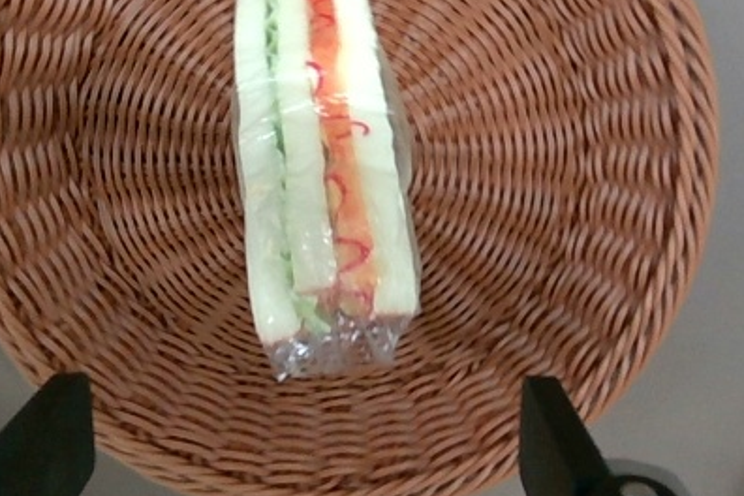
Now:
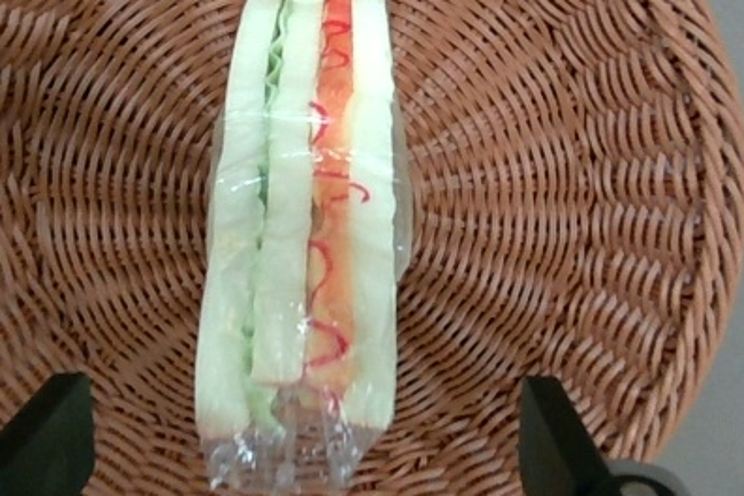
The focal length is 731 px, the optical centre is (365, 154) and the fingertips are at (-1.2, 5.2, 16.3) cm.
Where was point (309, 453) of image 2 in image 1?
[350, 339]
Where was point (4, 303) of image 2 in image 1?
[87, 290]
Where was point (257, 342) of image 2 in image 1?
[294, 261]
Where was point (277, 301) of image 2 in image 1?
[303, 224]
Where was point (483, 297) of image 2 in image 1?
[499, 210]
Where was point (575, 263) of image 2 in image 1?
[577, 167]
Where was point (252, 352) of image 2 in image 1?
[292, 269]
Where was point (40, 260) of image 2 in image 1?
[109, 249]
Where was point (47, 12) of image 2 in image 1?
[73, 33]
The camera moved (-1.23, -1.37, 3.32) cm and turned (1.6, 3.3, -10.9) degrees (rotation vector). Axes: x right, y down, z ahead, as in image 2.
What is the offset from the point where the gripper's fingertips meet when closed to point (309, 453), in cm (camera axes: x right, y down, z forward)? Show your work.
Same point in image 1: (350, 339)
Lens distortion: small
With the camera's turn undone = (350, 339) rotated by (-1.6, -3.3, 10.9) degrees = (271, 351)
Shift in y = 351 - 453 = -102 px
Pixels from centre = 351 - 154 = 197 px
Depth = (focal length · move down - pixels from centre · move ahead) / shift = (731 · (-1.37) - 197 · 3.32) / (-102) = (-1001.47 - 654.04) / (-102) = -1655.51 / (-102) = 16.2 cm
Right of the camera = (x - centre x) · depth / focal length = (309 - 365) · 16.2 / 731 = -1.2 cm
Down from the camera = (y - centre y) · depth / focal length = (453 - 154) · 16.2 / 731 = 6.6 cm
Offset = (right, down, depth) - fingertips = (-1.2, 6.6, 16.2) - (-1.2, 5.2, 16.3) = (0.0, 1.4, -0.1) cm
Between the fingers? maybe
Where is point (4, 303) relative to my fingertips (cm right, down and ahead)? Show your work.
Same point in image 1: (87, 290)
Lens distortion: small
With the camera's turn undone = (87, 290) rotated by (-1.6, -3.3, 10.9) degrees = (13, 254)
Shift in y = 254 - 303 = -49 px
Pixels from centre = 254 - 154 = 100 px
Depth = (focal length · move down - pixels from centre · move ahead) / shift = (731 · (-1.37) - 100 · 3.32) / (-49) = (-1001.47 - 332) / (-49) = -1333.47 / (-49) = 27.2 cm
Right of the camera = (x - centre x) · depth / focal length = (4 - 365) · 27.2 / 731 = -13.4 cm
Down from the camera = (y - centre y) · depth / focal length = (303 - 154) · 27.2 / 731 = 5.5 cm
Offset = (right, down, depth) - fingertips = (-13.4, 5.5, 27.2) - (-1.2, 5.2, 16.3) = (-12.2, 0.3, 10.9) cm
Between the fingers? no
